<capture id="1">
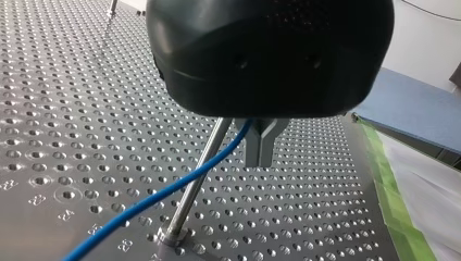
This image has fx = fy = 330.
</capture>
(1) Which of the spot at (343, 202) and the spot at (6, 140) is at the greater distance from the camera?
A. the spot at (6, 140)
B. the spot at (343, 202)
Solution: B. the spot at (343, 202)
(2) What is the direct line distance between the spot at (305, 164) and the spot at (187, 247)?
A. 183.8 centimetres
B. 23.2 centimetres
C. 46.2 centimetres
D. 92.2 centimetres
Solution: B. 23.2 centimetres
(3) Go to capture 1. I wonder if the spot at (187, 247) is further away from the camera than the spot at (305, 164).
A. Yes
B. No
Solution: B. No
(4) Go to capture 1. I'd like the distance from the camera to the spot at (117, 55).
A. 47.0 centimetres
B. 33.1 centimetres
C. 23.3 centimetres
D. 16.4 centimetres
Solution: A. 47.0 centimetres
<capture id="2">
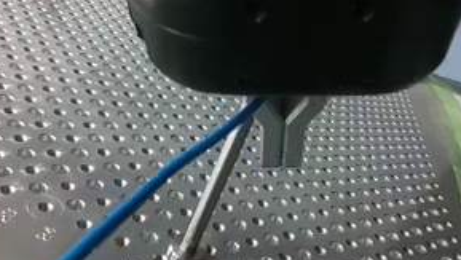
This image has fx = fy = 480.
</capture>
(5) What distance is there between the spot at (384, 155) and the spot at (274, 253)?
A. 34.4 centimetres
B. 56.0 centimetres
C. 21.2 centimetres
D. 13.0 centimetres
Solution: C. 21.2 centimetres
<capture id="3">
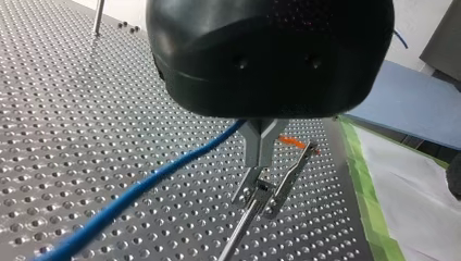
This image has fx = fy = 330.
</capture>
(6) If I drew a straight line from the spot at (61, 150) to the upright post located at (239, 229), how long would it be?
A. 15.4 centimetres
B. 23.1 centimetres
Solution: B. 23.1 centimetres
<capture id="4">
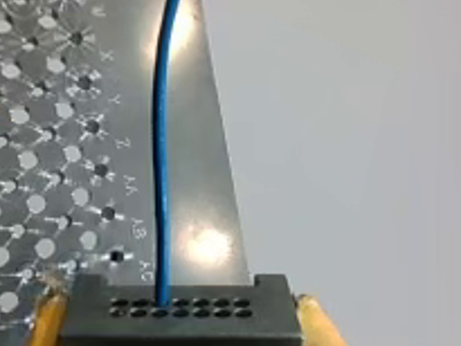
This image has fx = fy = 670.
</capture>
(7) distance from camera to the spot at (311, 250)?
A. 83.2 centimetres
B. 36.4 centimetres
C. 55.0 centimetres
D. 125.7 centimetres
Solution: B. 36.4 centimetres
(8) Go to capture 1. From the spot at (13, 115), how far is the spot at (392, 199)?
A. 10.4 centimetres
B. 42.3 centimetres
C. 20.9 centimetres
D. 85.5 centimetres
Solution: B. 42.3 centimetres
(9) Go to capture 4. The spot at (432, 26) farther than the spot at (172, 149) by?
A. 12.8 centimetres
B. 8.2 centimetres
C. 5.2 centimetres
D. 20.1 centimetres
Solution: B. 8.2 centimetres
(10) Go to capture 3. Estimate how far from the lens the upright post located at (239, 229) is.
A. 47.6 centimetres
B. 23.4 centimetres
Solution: B. 23.4 centimetres
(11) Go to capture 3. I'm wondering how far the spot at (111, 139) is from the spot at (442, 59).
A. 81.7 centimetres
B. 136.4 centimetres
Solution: B. 136.4 centimetres
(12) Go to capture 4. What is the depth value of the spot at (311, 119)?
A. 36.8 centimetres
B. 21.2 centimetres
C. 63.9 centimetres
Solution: A. 36.8 centimetres
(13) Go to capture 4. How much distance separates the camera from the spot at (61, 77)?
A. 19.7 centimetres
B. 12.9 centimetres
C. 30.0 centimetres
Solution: C. 30.0 centimetres
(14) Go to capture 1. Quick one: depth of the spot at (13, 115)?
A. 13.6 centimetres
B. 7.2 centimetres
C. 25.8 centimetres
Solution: C. 25.8 centimetres
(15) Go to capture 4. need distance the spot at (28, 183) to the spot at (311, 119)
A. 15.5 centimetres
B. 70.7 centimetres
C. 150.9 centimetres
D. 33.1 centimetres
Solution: A. 15.5 centimetres
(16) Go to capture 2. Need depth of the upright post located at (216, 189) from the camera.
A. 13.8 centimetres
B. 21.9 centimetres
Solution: B. 21.9 centimetres
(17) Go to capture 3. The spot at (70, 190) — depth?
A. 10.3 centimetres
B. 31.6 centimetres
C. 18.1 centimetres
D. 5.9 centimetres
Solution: B. 31.6 centimetres
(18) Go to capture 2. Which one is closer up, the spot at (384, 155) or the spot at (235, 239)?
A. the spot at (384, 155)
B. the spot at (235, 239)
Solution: B. the spot at (235, 239)
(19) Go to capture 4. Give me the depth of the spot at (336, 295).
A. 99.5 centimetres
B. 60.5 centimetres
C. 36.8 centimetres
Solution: C. 36.8 centimetres
